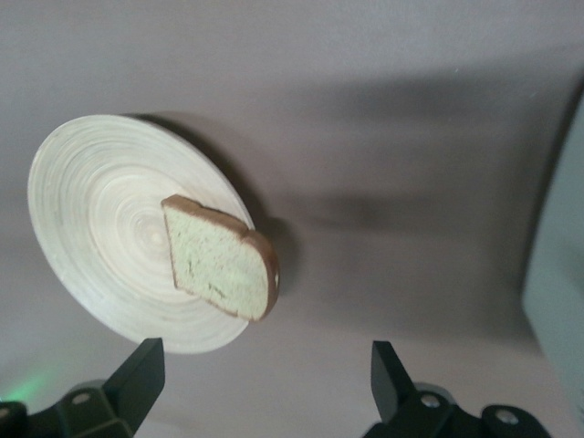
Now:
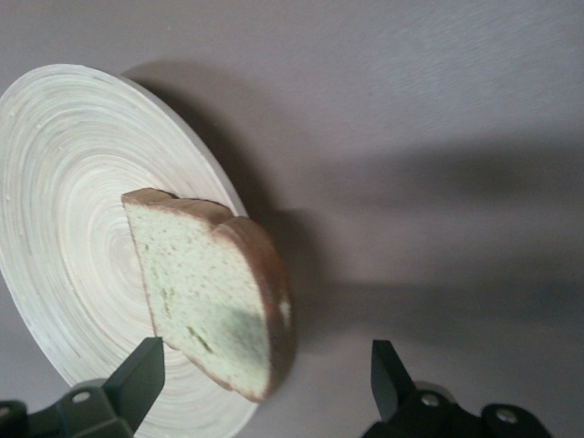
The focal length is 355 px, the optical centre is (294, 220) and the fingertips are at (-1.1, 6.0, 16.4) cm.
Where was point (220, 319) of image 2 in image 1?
[236, 282]
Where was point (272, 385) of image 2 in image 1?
[264, 314]
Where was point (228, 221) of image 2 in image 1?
[249, 234]
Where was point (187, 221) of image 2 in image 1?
[222, 230]
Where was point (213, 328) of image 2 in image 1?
[230, 285]
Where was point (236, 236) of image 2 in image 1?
[256, 244]
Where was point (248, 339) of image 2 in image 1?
[255, 293]
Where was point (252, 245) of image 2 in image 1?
[263, 249]
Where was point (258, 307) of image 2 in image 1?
[265, 278]
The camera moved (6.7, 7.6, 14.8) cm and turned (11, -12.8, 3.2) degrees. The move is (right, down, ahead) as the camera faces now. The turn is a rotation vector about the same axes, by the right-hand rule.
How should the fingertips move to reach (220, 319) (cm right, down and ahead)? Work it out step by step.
Same point in image 1: (236, 282)
Lens distortion: small
Without the rotation = (236, 282) rotated by (-11, 12.8, -3.2) degrees = (321, 356)
Parallax in x = 321 − 220 = 101 px
Pixels from centre = 321 − 294 = 27 px
Depth = (focal length × move right − pixels from centre × move ahead) ÷ parallax = (355 × 6.7 − 27 × 14.8) ÷ 101 = (2378.5 − 399.6) ÷ 101 = 1978.9 ÷ 101 = 19.6 cm
Right of the camera = (x − centre x) × depth ÷ focal length = (220 − 294) × 19.6 ÷ 355 = -4.1 cm
Down from the camera = (y − centre y) × depth ÷ focal length = (319 − 220) × 19.6 ÷ 355 = 5.5 cm
From the fingertips = (right, down, depth) − fingertips = (-4.1, 5.5, 19.6) − (-1.1, 6.0, 16.4) = (-3.0, -0.5, 3.2) cm
Would the fingertips close on that exact spot? no
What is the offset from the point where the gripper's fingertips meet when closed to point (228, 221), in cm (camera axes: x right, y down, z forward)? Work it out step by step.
Same point in image 1: (249, 234)
Lens distortion: small
Without the rotation = (249, 234) rotated by (-11, 12.8, -3.2) degrees = (332, 304)
Parallax in x = 332 − 228 = 104 px
Pixels from centre = 332 − 294 = 38 px
Depth = (focal length × move right − pixels from centre × move ahead) ÷ parallax = (355 × 6.7 − 38 × 14.8) ÷ 104 = (2378.5 − 562.4) ÷ 104 = 1816.1 ÷ 104 = 17.5 cm
Right of the camera = (x − centre x) × depth ÷ focal length = (228 − 294) × 17.5 ÷ 355 = -3.3 cm
Down from the camera = (y − centre y) × depth ÷ focal length = (221 − 220) × 17.5 ÷ 355 = 0.0 cm
From the fingertips = (right, down, depth) − fingertips = (-3.3, 0.0, 17.5) − (-1.1, 6.0, 16.4) = (-2.2, -6.0, 1.1) cm
Would the fingertips close on that exact spot? no
